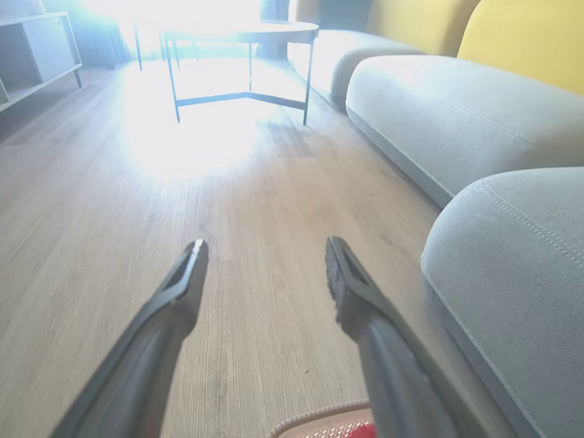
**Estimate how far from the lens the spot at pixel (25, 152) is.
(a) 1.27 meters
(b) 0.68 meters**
a

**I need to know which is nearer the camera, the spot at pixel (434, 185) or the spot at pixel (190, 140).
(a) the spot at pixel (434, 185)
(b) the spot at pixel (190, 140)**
a

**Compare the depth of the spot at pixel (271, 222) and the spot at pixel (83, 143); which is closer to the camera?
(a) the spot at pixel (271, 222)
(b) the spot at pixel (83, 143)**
a

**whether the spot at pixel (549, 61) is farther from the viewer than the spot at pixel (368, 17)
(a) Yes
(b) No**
b

